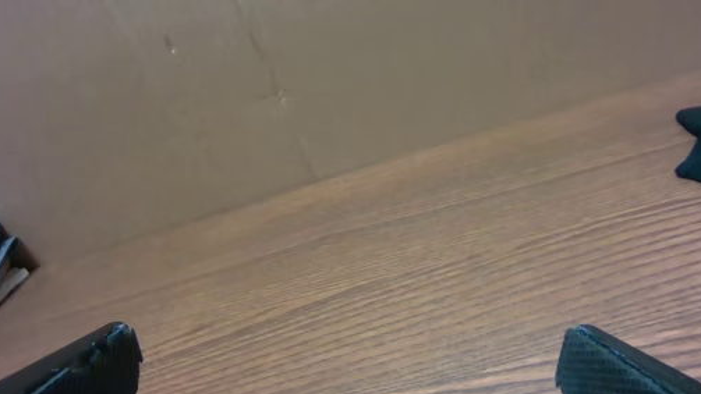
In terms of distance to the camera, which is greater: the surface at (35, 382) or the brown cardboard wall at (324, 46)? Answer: Probably the brown cardboard wall at (324, 46).
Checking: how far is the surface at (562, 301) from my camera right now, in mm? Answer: 324 mm, roughly.
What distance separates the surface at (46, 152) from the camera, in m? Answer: About 0.626 m from the camera.
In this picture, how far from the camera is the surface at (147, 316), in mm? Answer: Depth: 495 mm.
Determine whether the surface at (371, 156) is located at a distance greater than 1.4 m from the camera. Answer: nope
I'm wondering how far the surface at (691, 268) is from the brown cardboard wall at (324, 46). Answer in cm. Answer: Roughly 43.3 cm in a straight line.
